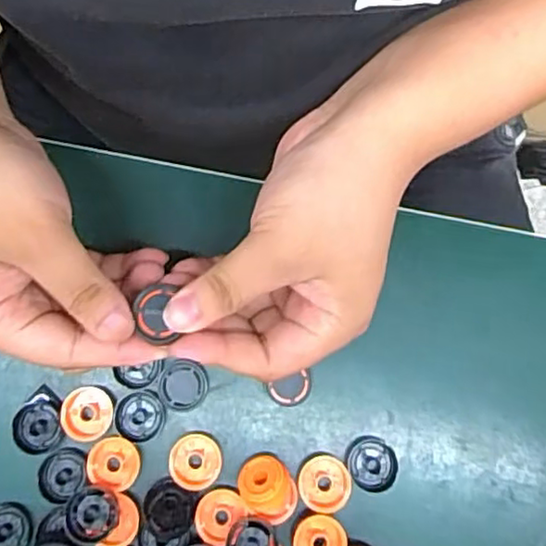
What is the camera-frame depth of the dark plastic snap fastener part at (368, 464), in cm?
32.9
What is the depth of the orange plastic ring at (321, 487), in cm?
32.3
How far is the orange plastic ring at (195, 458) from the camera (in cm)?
32.5
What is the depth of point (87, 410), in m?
0.33
